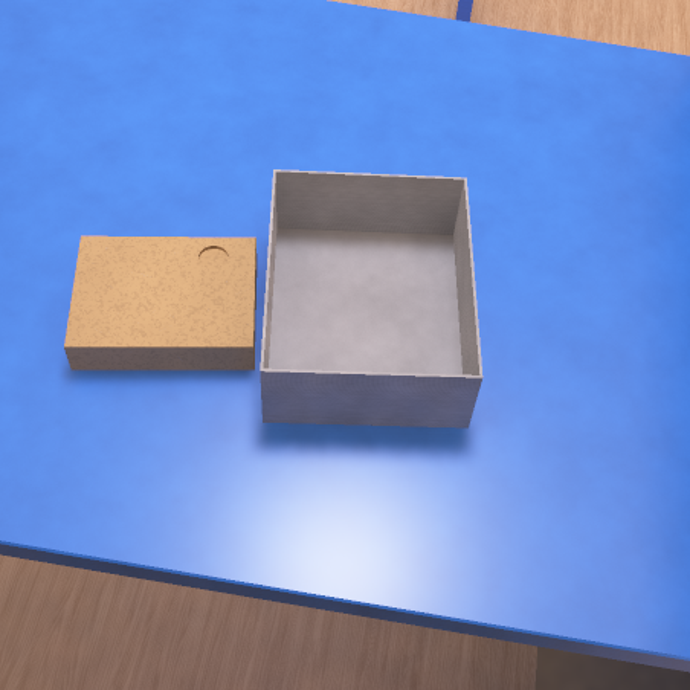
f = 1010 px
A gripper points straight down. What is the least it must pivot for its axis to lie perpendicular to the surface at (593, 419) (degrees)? 0
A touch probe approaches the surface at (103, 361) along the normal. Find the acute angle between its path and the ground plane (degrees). 0
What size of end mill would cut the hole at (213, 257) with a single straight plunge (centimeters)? 3
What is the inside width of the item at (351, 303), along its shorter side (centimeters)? 18
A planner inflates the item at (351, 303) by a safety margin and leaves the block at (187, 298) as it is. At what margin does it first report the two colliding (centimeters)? 1
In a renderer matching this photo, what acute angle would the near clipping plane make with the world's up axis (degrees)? 55
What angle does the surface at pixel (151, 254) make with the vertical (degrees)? 90
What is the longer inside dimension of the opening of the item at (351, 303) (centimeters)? 23
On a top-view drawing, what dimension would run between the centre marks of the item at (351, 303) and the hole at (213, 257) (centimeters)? 16
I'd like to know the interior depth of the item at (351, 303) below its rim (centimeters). 8
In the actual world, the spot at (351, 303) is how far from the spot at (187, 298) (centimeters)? 16
